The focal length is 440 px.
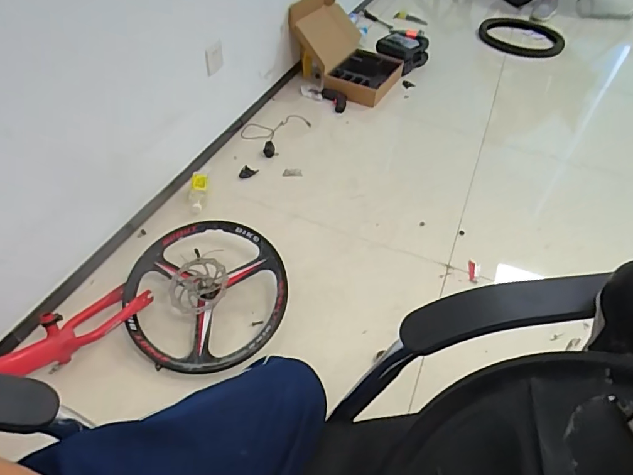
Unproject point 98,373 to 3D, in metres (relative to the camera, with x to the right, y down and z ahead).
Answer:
(-0.524, 0.327, 1.069)

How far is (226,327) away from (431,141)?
117.6 centimetres

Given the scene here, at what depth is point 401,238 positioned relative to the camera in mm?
1478

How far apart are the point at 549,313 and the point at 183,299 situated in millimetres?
913

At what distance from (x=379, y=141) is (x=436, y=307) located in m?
1.522

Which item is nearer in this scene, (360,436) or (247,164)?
(360,436)

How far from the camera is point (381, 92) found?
204.3 centimetres

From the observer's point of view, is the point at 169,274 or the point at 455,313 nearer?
the point at 455,313

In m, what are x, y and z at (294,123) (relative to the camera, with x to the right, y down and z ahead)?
(-0.096, -0.490, 1.907)

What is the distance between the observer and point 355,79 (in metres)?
2.054

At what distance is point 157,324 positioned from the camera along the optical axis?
1167 millimetres

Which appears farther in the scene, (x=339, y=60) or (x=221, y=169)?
(x=339, y=60)

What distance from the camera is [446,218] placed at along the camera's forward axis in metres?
1.491

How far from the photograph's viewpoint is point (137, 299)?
1127mm

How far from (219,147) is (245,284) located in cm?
66.9

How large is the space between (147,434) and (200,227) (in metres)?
0.872

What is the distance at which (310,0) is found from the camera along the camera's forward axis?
2.043 m

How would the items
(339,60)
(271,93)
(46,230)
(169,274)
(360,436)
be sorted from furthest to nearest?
(339,60), (271,93), (169,274), (46,230), (360,436)

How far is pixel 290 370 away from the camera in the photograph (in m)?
0.534

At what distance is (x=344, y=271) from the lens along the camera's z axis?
1314 mm

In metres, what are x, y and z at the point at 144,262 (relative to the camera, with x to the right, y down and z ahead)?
(-0.470, 0.069, 1.212)

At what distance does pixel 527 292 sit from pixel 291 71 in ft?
6.198

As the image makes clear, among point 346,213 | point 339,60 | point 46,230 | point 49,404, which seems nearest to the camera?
point 49,404
